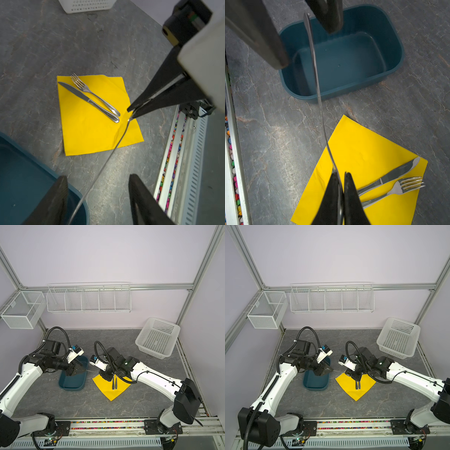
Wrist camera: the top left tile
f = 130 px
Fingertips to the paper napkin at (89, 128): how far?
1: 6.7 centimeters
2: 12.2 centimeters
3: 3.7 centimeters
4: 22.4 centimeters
4
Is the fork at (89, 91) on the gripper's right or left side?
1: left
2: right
1
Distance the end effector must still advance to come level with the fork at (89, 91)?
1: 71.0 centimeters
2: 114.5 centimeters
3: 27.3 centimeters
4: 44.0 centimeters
3
